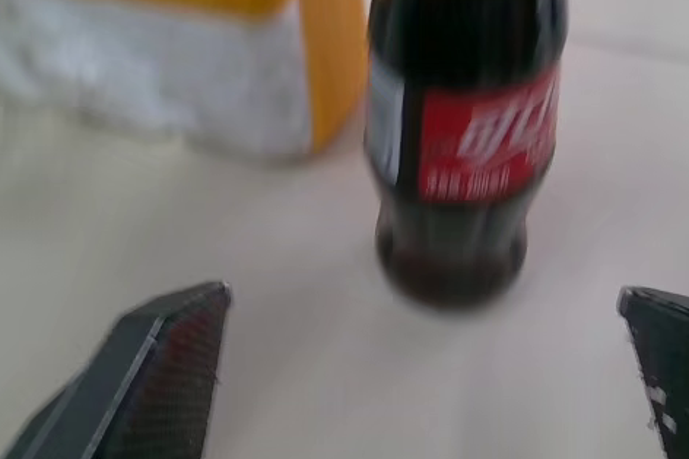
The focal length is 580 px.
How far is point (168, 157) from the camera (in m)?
0.280
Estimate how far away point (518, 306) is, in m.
0.222
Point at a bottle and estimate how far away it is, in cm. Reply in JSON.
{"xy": [467, 15], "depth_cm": 13.3}
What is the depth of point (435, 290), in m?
0.220
